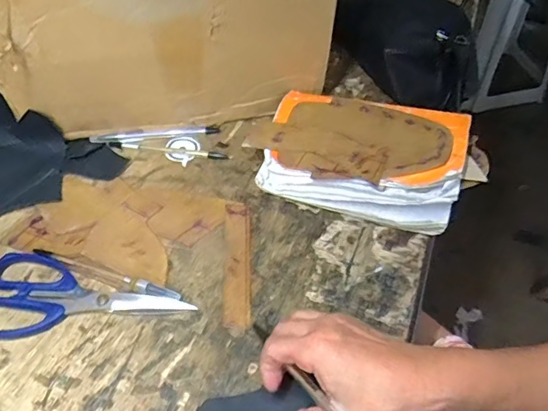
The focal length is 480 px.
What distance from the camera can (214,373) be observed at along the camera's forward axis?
389 millimetres

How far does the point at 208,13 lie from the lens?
451 mm

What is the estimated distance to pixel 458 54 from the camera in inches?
22.32

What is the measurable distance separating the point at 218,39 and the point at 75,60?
13.7 centimetres

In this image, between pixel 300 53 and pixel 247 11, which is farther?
pixel 300 53

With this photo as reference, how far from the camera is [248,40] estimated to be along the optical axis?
49.1 centimetres

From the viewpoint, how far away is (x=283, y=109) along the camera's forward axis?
533mm

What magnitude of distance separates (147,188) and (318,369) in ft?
0.94

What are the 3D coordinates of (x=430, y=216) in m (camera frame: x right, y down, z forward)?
(0.149, 0.010, 0.461)

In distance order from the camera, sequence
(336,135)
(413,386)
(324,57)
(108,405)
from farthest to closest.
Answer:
(324,57), (336,135), (108,405), (413,386)

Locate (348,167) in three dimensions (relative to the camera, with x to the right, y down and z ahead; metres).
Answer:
(0.072, -0.037, 0.472)

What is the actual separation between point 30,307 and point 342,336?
10.77 inches

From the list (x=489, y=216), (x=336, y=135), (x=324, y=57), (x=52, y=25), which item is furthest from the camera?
(x=489, y=216)

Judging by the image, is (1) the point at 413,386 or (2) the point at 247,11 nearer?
(1) the point at 413,386

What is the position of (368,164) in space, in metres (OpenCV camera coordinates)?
(0.092, -0.039, 0.469)

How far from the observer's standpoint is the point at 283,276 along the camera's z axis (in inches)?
17.63

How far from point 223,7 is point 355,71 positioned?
0.828 feet

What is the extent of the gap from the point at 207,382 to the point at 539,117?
1.67m

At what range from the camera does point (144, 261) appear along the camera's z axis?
45.4 cm

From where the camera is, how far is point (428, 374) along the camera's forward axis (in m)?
0.31

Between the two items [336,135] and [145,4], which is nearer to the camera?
[145,4]

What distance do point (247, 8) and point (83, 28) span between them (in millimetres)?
152

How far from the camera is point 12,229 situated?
477mm
